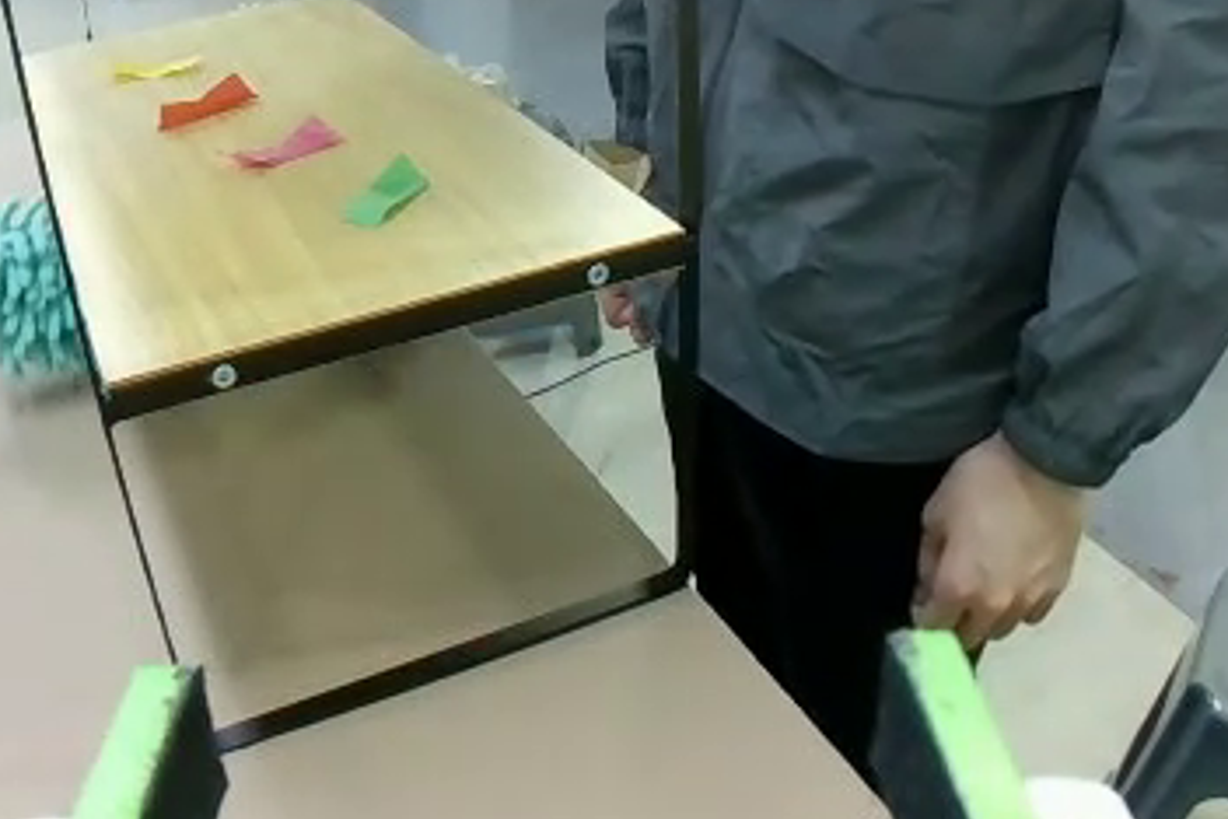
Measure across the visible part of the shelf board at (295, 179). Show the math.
Physical span: about 19.9 cm
Opposite edges: (63, 241), (526, 119)
Apparent span = sqrt((526 - 63)^2 + (241 - 119)^2) = 479 px
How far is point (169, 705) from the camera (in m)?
0.129
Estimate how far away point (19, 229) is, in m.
0.647
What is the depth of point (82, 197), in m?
0.496
